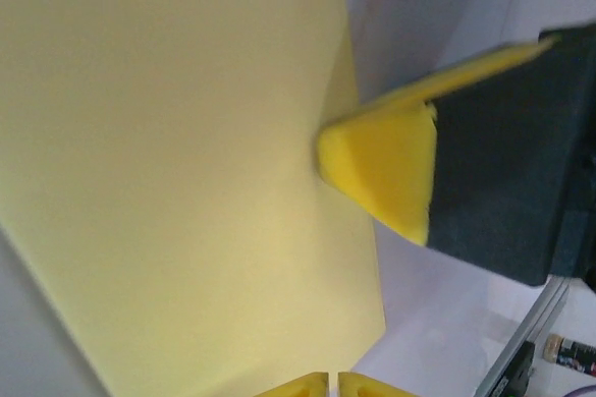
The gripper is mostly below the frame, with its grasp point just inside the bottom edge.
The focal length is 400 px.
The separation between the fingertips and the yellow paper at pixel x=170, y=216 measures 0.055 meters.
